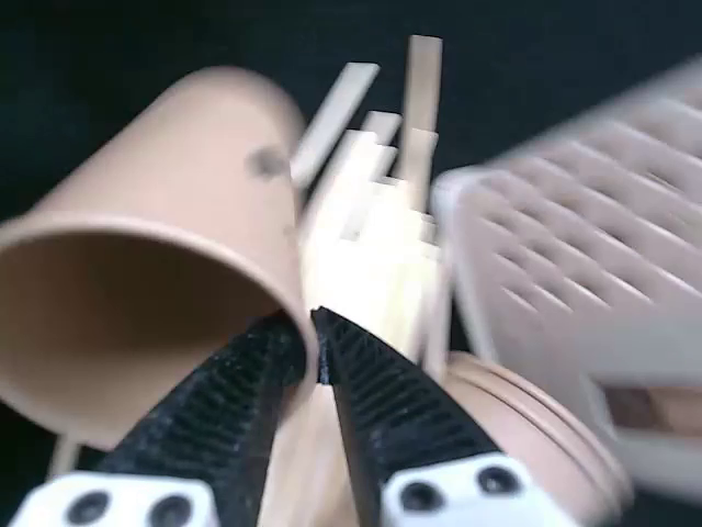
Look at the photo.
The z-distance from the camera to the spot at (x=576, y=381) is 20 cm.
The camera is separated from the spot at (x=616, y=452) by 19 cm.
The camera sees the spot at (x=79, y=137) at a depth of 18 cm.
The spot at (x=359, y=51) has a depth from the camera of 23 cm.
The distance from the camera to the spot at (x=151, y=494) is 7 cm.
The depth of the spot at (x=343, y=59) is 23 cm.
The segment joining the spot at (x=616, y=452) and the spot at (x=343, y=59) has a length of 20 cm.
